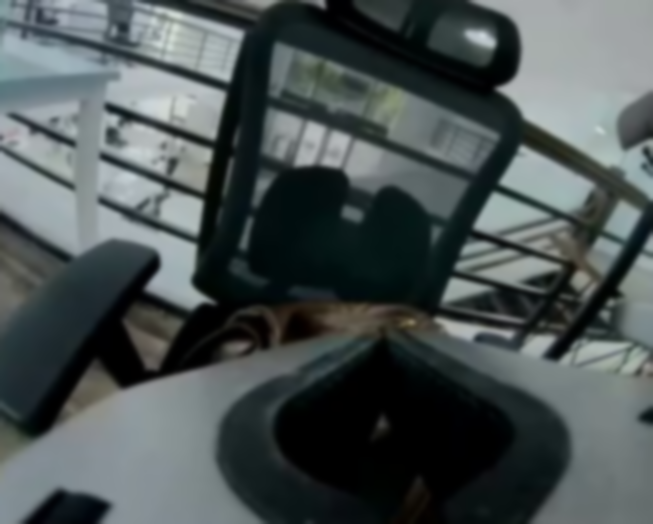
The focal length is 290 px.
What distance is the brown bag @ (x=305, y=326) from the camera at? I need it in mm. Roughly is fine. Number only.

415

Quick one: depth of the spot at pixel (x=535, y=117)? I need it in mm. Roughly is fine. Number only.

2914

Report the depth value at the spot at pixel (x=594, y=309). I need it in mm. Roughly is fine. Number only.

556

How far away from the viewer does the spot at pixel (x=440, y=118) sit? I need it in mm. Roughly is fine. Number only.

427

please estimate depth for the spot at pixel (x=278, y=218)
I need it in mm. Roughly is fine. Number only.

483

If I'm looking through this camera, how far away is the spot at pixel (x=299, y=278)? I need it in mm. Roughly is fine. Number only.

531

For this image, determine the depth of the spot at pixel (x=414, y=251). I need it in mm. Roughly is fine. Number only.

515

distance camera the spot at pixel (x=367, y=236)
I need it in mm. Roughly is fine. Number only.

502

